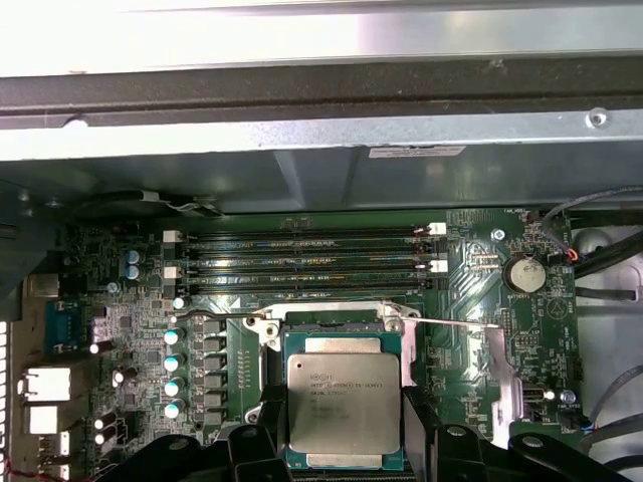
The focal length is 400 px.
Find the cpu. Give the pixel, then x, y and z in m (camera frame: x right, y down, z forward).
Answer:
[340, 402], at (0.007, 0.058, 0.148)

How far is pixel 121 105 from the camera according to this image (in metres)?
0.09

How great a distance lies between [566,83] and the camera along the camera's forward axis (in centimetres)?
8.6

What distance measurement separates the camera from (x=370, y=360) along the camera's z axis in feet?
0.49

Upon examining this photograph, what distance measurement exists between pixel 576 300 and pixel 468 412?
9.9 cm

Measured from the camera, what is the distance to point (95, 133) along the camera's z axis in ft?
0.29

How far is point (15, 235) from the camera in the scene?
172 mm

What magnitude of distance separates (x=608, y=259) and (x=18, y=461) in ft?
1.15

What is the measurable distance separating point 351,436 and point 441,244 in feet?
0.40

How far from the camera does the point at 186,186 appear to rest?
0.18m

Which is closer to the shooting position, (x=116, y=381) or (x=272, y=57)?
(x=116, y=381)

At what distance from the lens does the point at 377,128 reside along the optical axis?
8.8 centimetres

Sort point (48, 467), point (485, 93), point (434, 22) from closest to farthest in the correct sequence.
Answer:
point (485, 93) < point (48, 467) < point (434, 22)

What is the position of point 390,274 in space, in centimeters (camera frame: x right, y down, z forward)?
(4.0, 1.6, 23.3)

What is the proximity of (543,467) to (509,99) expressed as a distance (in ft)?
0.28

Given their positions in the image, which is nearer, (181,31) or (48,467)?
(48,467)

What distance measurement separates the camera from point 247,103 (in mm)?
88

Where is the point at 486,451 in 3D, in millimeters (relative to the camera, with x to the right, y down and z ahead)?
(42, 53, 101)
